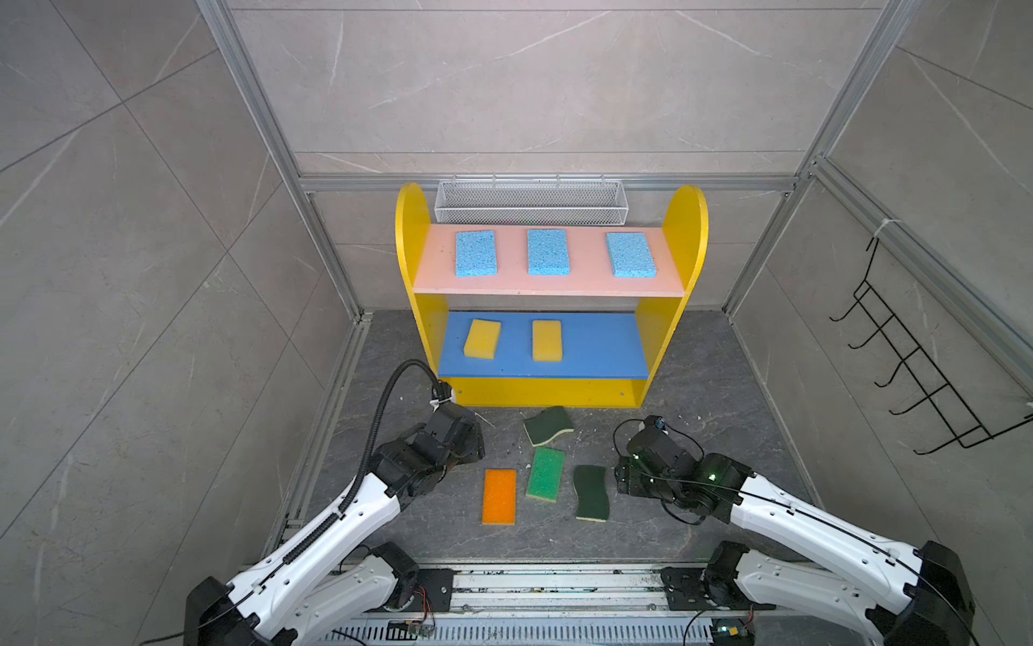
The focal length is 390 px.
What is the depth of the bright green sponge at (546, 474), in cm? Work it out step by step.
True span ≈ 11.5 cm
Opposite edges: (540, 499), (551, 448)
Span in the image = √((551 − 540)² + (499 − 448)²) = 52 px
Depth = focal length × true span / span in the image = 390 × 11.5 / 52 = 86.2 cm
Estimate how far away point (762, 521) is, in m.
0.50
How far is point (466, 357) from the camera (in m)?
0.93
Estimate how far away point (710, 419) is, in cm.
99.2
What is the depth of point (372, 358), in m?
1.12
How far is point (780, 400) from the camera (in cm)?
107.5
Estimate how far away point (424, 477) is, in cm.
52.7
